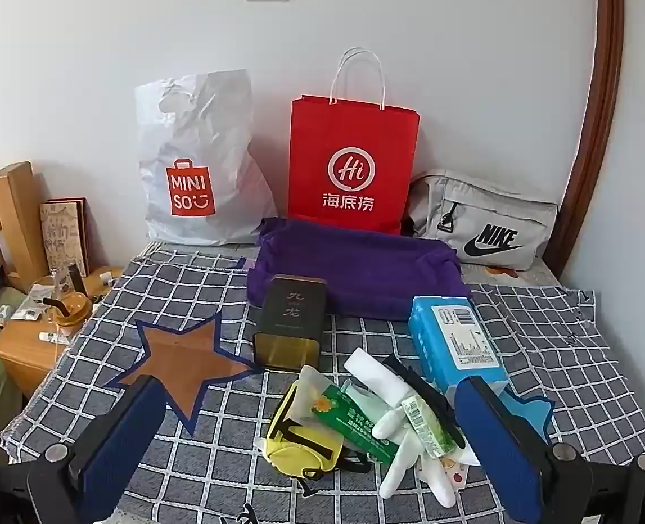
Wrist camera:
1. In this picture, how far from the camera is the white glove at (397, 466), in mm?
290 millimetres
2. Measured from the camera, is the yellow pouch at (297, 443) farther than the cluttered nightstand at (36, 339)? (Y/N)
N
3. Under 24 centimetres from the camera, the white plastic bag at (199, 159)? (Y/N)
N
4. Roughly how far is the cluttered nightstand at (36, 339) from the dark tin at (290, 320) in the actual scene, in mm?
645 millimetres
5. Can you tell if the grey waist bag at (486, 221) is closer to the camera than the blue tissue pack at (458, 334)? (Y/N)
N
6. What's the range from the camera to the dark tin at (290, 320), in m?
0.406 metres
